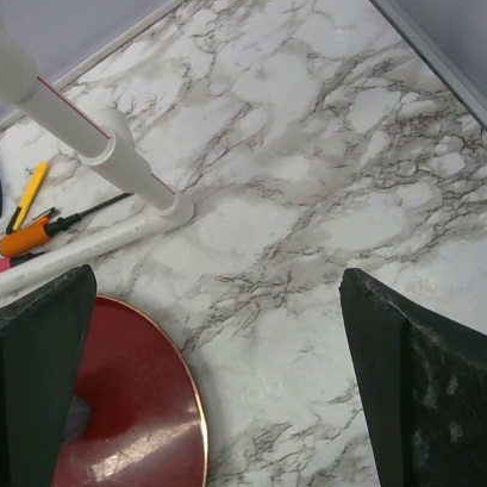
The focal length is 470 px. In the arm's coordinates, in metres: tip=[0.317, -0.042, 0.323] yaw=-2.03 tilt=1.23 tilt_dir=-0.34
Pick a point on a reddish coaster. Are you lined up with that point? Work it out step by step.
Reddish coaster: pixel (141, 448)
Where the gripper would land, going straight down: (339, 346)
Offset right in the picture ≈ -0.198 m
Offset up in the picture ≈ -0.090 m
Picture right, in the arm's axes = (cos(yaw), sin(yaw)) = (cos(-2.03), sin(-2.03)) = (-0.443, -0.896)
Picture up, in the arm's axes = (-sin(yaw), cos(yaw)) = (0.896, -0.443)
Move = offset right × picture right + offset up × picture up = -0.198 × (-0.443, -0.896) + (-0.090) × (0.896, -0.443) = (0.007, 0.217) m
Goal = tip + move = (0.317, -0.042) + (0.007, 0.217) = (0.324, 0.175) m
Length of the move = √(0.007² + 0.217²) = 0.217 m
Lined up (within 0.02 m)? 0.217 ≥ 0.02, so no
